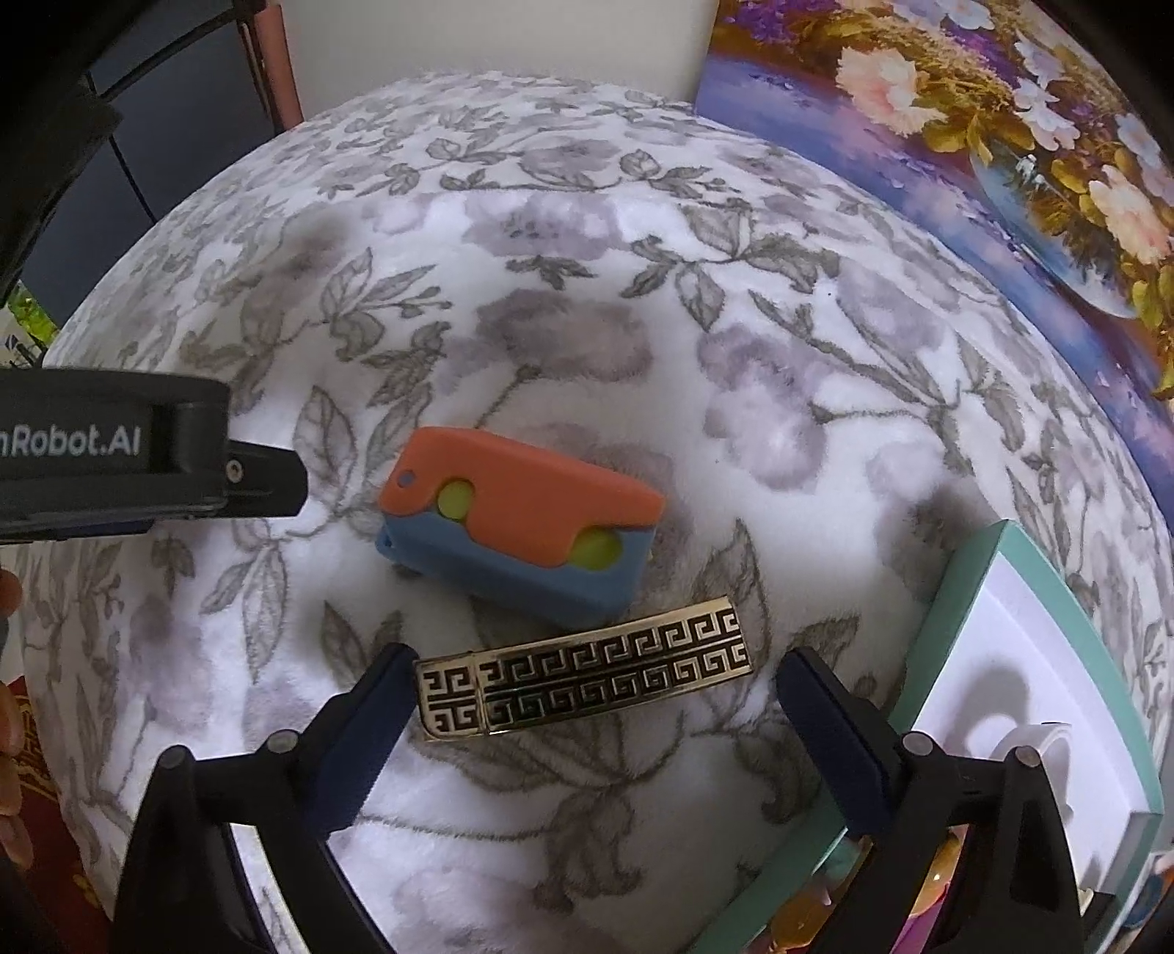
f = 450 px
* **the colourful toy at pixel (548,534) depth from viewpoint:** 11cm.
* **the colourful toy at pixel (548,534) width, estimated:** 4cm.
